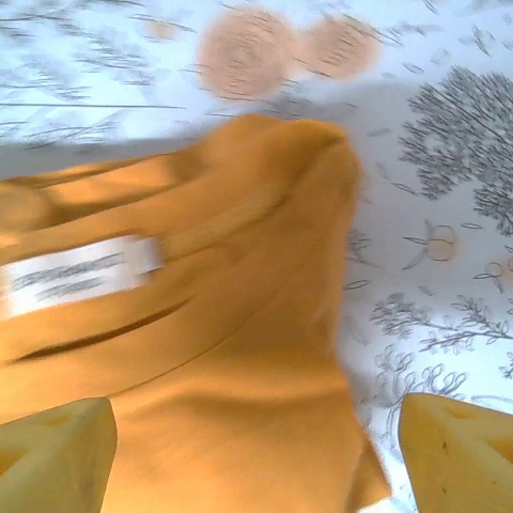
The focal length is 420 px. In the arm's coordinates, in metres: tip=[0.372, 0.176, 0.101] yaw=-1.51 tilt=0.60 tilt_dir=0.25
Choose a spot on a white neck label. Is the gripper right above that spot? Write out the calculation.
White neck label: at (78, 273)
Spot straight below the gripper: (271, 387)
Error right in the picture ≈ -0.055 m
Error up in the picture ≈ 0.035 m
Picture right, in the arm's axes = (cos(yaw), sin(yaw)) = (cos(-1.51), sin(-1.51)) = (0.061, -0.998)
Picture up, in the arm's axes = (-sin(yaw), cos(yaw)) = (0.998, 0.061)
Move = error right · picture right + error up · picture up = -0.055 · (0.061, -0.998) + 0.035 · (0.998, 0.061) = (0.032, 0.057) m
Goal = tip + move = (0.372, 0.176) + (0.032, 0.057) = (0.404, 0.233) m
Distance to move = √(0.032² + 0.057²) = 0.065 m
Lined up (within 0.02 m)? 0.065 ≥ 0.02, so no
